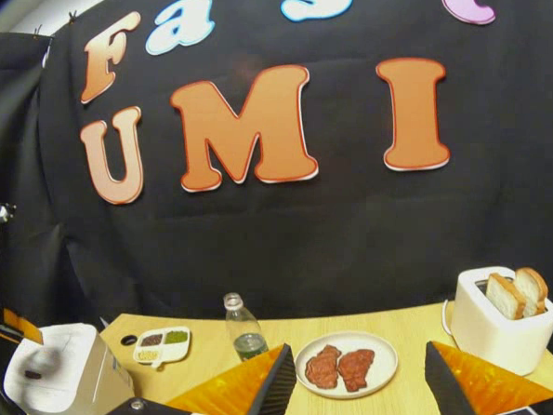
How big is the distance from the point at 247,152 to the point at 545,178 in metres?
0.821

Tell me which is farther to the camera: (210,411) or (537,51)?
(537,51)

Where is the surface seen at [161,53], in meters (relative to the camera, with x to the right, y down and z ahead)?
(-0.359, -0.481, 0.707)

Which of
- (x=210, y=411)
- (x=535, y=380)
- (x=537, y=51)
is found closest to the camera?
(x=210, y=411)

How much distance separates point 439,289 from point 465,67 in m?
0.718

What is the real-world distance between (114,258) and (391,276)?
96.1cm

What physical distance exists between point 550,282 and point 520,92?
67.1 cm

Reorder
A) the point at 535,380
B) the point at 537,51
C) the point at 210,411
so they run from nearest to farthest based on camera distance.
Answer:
the point at 210,411 → the point at 535,380 → the point at 537,51

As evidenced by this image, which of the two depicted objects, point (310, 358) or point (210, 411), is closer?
point (210, 411)

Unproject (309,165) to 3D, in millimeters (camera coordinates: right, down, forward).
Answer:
(78, -119, 737)

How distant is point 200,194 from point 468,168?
2.359 ft

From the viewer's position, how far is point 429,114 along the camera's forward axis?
2.113 feet

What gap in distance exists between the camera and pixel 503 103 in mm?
582

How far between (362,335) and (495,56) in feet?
2.921

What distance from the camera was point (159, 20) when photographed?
0.684 meters

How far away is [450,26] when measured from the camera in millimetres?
564

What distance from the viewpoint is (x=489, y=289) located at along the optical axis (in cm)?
41.9

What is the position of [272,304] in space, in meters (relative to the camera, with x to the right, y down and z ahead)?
(-0.022, 0.332, 0.876)

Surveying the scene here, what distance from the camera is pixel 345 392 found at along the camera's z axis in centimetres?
44.5

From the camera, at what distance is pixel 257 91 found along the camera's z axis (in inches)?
27.28

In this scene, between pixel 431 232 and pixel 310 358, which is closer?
pixel 310 358

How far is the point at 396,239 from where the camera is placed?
2.421ft

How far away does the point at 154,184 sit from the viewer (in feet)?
2.734
